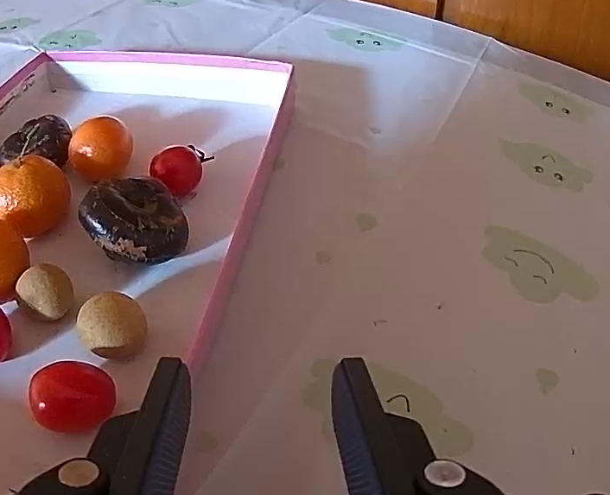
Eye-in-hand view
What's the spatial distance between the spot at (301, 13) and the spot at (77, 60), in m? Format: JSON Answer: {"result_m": 0.218}
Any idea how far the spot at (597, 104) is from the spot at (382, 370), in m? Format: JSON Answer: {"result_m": 0.323}
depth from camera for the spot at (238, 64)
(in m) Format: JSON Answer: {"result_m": 0.317}
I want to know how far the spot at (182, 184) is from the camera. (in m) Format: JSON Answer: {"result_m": 0.254}
